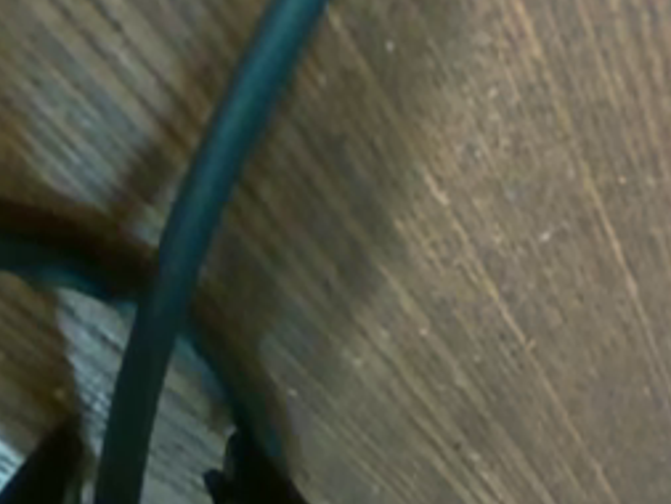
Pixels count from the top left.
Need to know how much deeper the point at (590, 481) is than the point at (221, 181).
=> Approximately 7.1 cm
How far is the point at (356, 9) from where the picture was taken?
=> Approximately 7.5 cm
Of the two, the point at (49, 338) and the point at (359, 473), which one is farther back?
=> The point at (359, 473)
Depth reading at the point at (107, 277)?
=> Approximately 8.1 cm
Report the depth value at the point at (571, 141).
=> Approximately 9.8 cm
